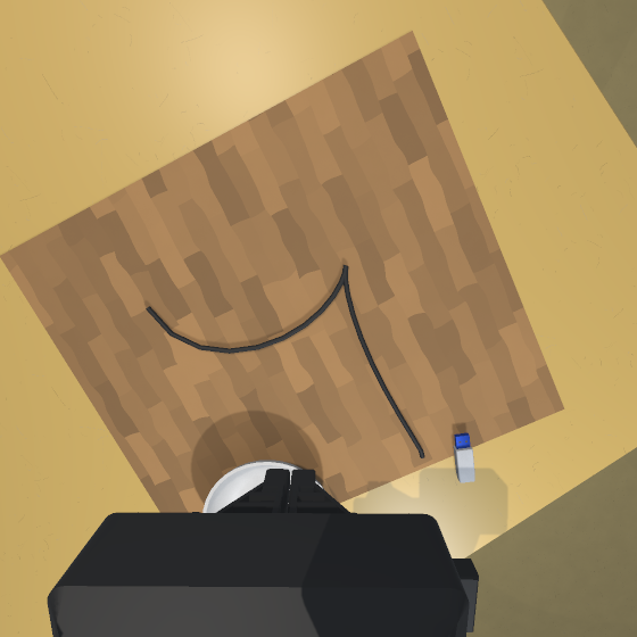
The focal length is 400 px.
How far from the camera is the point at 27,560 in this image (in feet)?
1.298

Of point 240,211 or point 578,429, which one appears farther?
point 578,429

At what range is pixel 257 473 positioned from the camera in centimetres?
36.5

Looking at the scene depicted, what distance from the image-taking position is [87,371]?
355mm

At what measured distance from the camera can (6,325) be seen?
35.0 cm

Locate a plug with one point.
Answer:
[464,458]

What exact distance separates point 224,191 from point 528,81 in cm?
24.5

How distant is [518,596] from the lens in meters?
1.388

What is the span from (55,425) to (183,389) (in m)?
0.126

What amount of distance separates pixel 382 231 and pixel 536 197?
12.3cm

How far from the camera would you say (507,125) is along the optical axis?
0.309 metres

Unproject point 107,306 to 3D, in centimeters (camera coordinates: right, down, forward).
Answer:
(-17.9, -1.0, 34.4)

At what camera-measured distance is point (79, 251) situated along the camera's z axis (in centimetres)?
33.5

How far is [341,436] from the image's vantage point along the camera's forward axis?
1.186 feet

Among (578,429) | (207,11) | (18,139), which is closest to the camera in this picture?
(207,11)

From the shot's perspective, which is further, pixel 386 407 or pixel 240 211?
pixel 386 407

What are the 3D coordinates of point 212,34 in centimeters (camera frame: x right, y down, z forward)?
(-7.9, -21.2, 30.2)

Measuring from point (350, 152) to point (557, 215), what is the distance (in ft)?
0.562
